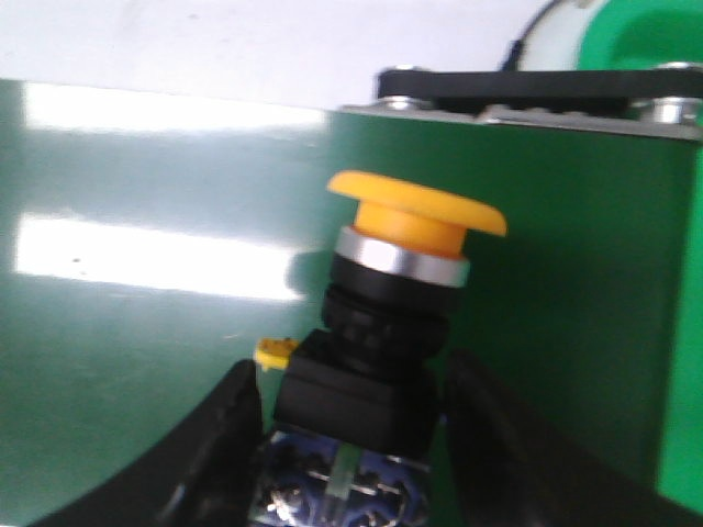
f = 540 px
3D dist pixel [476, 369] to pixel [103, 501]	6.6 cm.
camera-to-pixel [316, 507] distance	9.7 cm.
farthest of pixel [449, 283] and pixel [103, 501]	Pixel [449, 283].
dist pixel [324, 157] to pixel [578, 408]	9.4 cm.
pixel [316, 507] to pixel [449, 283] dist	4.7 cm.
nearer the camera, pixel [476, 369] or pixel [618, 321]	Pixel [476, 369].
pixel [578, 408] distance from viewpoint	14.2 cm.
